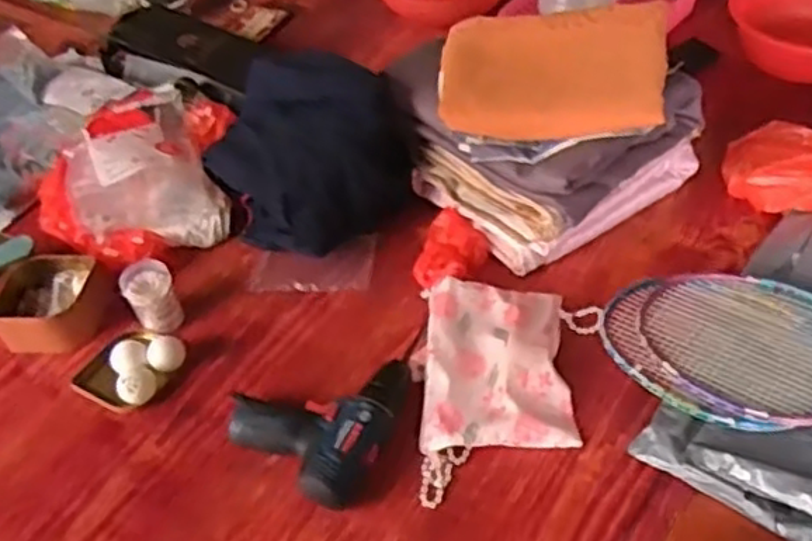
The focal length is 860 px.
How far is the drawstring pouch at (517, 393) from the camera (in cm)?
89.1
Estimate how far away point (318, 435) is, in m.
0.843
